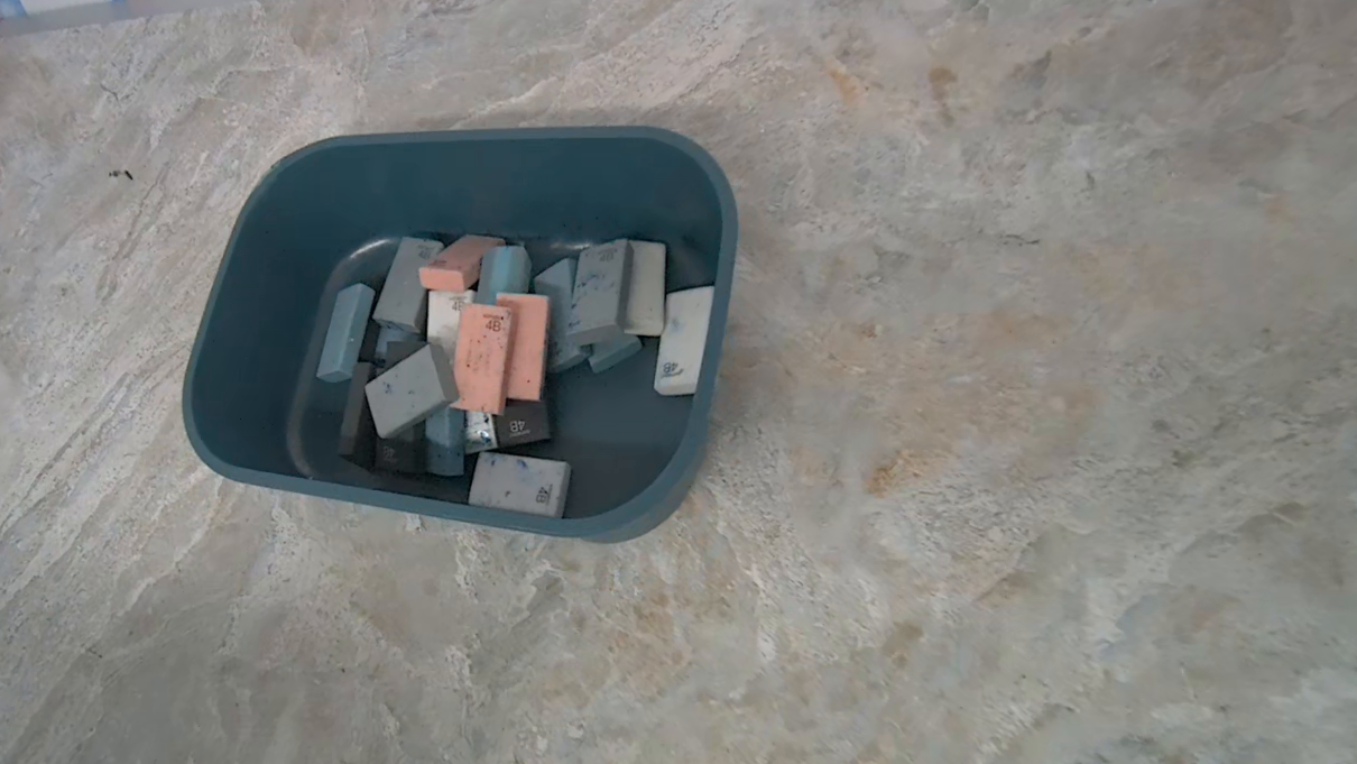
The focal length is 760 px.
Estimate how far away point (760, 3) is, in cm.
39.2
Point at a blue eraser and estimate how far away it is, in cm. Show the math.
Position in the image: (352, 305)
Endpoints: (333, 381), (359, 284)
Size in pixels = √((359 - 333)² + (381 - 284)²) = 100 px
Actual size ≈ 4.8 cm
Depth = focal length · actual size / size in pixels = 760 · 4.8 / 100 = 36.5 cm
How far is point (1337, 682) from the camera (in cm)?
24.8
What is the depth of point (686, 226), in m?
0.344
